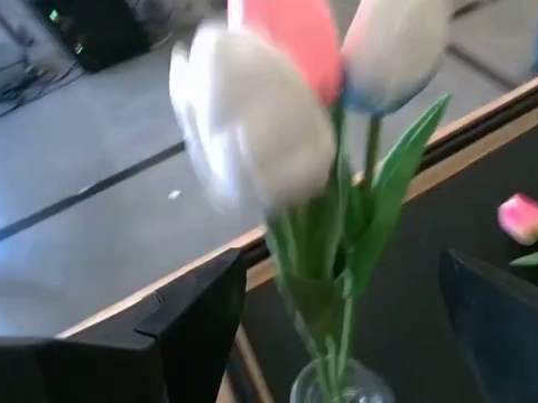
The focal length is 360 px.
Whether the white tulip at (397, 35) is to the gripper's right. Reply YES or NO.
YES.
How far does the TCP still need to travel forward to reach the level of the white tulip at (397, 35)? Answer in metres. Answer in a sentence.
Depth-wise, along the approach, the white tulip at (397, 35) lies in front of the fingers by 0.025 m.
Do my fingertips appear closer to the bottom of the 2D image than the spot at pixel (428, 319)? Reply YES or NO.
NO.
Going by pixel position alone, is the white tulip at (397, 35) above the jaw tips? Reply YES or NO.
YES.
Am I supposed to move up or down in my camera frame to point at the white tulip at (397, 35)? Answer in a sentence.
In this camera frame, the fingers aim at the white tulip at (397, 35) once they move up.
